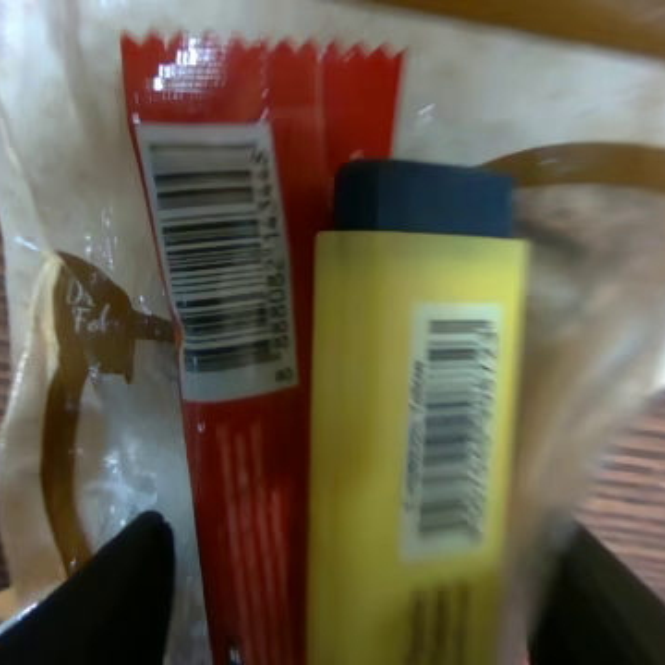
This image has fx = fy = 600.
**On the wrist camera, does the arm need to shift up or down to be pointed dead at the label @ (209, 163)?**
up

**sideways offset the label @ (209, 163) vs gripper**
14 mm left

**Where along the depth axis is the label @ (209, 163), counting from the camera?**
about 71 mm

